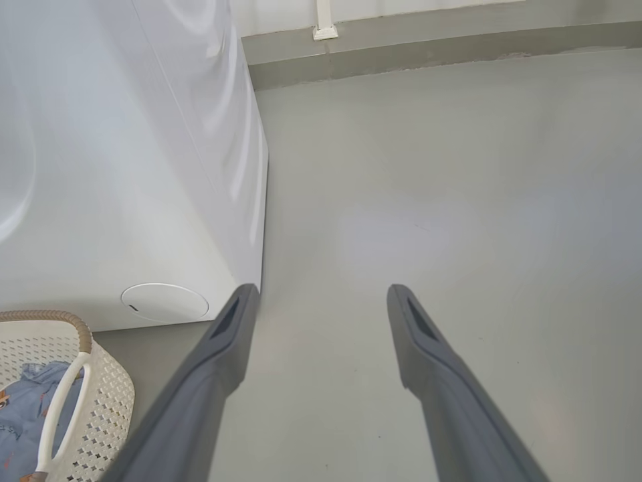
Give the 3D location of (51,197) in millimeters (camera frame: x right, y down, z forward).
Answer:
(-240, -38, 281)

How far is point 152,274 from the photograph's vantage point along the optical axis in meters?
0.38

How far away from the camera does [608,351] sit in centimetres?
40.4

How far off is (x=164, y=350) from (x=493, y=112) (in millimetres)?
829

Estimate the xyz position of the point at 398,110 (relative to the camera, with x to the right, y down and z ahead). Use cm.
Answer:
(19.3, -31.7, 80.4)

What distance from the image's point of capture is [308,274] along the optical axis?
1.759 feet

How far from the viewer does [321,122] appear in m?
0.81

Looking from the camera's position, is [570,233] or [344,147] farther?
[344,147]

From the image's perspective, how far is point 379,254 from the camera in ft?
1.78

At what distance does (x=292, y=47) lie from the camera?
0.93 metres

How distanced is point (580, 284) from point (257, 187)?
0.52m

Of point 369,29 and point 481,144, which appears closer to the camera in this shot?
point 481,144

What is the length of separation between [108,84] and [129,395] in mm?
383

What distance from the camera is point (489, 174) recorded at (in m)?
0.63

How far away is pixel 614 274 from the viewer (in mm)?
470

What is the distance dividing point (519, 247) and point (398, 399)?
308mm

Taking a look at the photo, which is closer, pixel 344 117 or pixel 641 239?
pixel 641 239

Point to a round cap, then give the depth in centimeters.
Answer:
[164, 303], 43.7 centimeters
